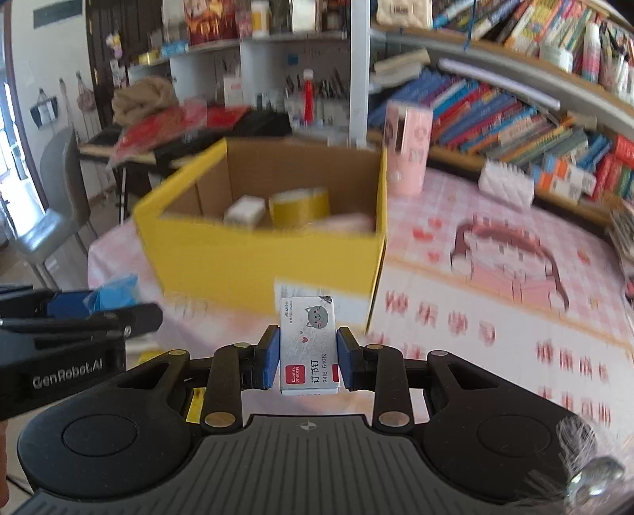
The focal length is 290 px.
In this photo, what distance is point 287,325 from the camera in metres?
0.14

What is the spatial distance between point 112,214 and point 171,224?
7.286 feet

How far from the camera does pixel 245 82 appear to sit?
32.07 inches

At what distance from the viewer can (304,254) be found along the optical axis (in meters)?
0.24

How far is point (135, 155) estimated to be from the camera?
713 millimetres

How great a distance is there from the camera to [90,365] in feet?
0.25

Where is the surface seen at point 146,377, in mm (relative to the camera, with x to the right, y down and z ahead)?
(-47, 34, 73)

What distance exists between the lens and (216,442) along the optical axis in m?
0.05

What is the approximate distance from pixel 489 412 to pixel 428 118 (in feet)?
1.58

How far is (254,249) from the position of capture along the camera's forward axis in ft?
0.80

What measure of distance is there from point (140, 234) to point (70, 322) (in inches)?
8.42

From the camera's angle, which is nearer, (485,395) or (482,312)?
(485,395)

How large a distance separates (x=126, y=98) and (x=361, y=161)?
1.09 meters

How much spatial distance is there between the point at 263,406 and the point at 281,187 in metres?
0.31

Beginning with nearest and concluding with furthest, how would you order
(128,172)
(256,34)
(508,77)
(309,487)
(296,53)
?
(309,487) → (508,77) → (256,34) → (296,53) → (128,172)

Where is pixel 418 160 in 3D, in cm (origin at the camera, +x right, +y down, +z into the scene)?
(19.2, -17.5, 45.8)

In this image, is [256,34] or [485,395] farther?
[256,34]

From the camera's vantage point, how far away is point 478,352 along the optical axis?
0.849ft

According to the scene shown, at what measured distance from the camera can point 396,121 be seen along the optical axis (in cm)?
42.3

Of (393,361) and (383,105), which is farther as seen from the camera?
(383,105)

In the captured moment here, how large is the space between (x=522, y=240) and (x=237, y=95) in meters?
0.94

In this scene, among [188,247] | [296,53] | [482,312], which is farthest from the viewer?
[296,53]

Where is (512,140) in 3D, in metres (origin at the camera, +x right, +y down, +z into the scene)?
(0.496, -0.295, 0.535)
